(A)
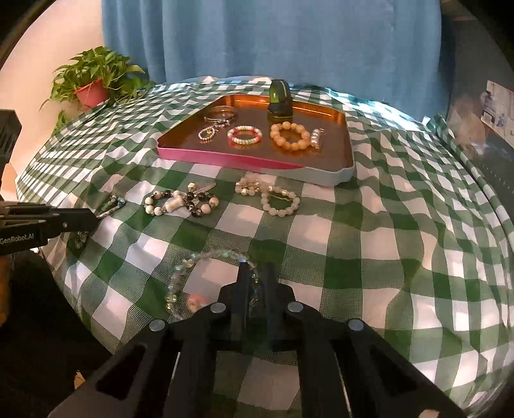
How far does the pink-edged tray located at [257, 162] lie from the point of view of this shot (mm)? 190 mm
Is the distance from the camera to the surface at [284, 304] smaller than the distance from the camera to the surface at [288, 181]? yes
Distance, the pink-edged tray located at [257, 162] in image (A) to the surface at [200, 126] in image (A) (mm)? 165 mm
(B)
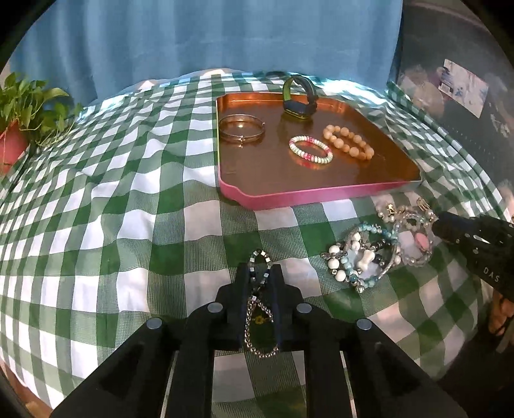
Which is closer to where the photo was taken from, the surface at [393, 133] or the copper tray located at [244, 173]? the copper tray located at [244, 173]
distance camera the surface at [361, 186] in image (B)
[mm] 164 mm
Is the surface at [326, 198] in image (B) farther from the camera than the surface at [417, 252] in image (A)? yes
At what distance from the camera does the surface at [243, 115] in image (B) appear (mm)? 256 mm
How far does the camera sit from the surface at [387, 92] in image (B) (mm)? 475 mm
